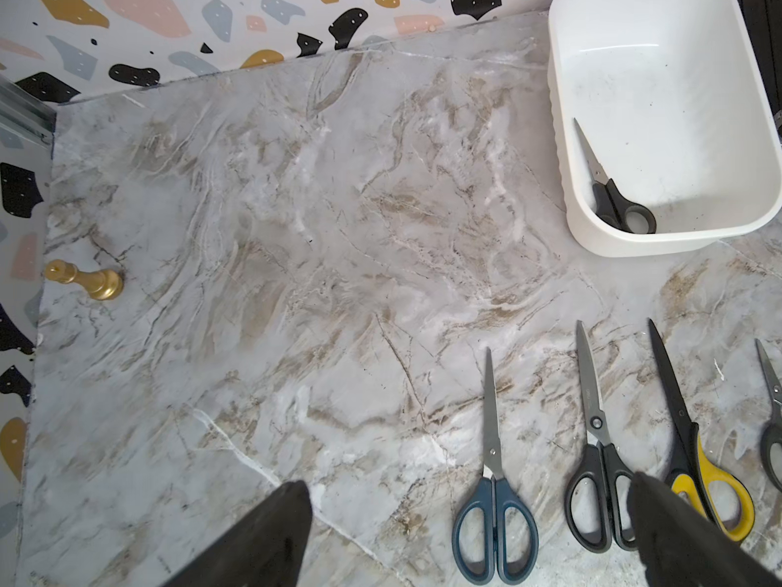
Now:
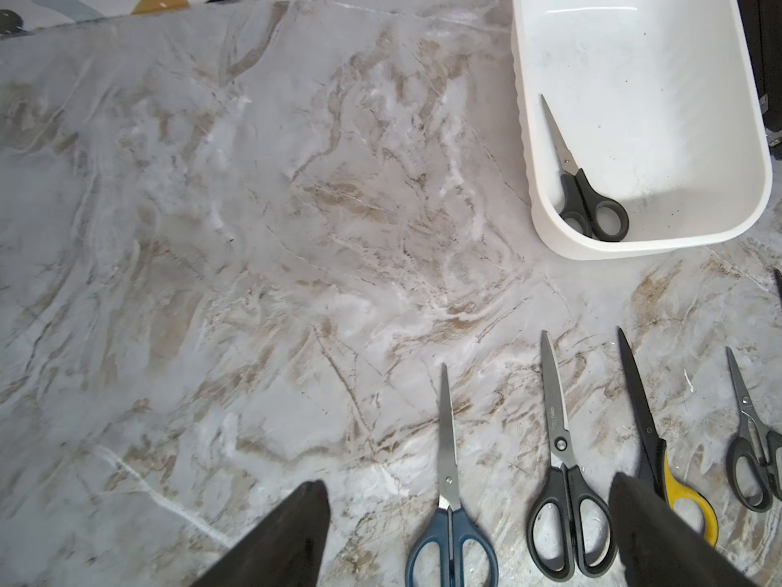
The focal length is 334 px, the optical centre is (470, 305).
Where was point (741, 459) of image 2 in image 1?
[775, 445]
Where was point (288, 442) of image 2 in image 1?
[351, 412]
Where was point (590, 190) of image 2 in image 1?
[619, 197]
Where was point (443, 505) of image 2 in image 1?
[487, 474]
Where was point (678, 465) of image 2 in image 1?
[712, 450]
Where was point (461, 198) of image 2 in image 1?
[503, 205]
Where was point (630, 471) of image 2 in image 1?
[663, 454]
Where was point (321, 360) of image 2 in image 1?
[381, 342]
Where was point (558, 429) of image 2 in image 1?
[593, 409]
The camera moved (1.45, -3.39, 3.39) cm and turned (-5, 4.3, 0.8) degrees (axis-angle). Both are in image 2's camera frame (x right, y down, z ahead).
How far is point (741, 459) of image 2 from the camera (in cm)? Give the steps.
Same point in image 1: (775, 445)
Lens distortion: small, but non-square pixels can throw off triangulation
Depth by eye ≈ 26.3 cm
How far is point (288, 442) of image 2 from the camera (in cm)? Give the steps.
Same point in image 1: (351, 412)
Lens distortion: small, but non-square pixels can throw off triangulation
Depth by eye ≈ 25.2 cm
